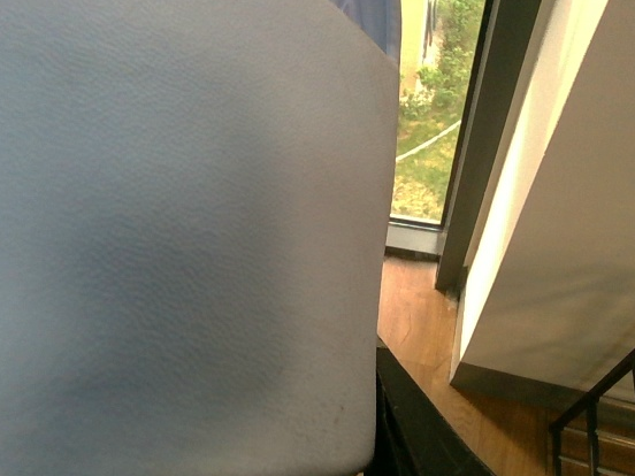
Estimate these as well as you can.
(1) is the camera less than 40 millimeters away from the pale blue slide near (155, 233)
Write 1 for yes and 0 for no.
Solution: 0
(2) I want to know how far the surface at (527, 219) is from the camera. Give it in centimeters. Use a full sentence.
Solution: The distance between the lens and the surface at (527, 219) is 50.3 centimeters.
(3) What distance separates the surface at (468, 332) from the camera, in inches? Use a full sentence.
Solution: The surface at (468, 332) is at a depth of 29.4 inches.
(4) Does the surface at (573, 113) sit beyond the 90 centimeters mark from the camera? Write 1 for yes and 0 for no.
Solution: 0
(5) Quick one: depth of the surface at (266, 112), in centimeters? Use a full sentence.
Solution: In camera coordinates, the surface at (266, 112) has a depth of 6.4 centimeters.
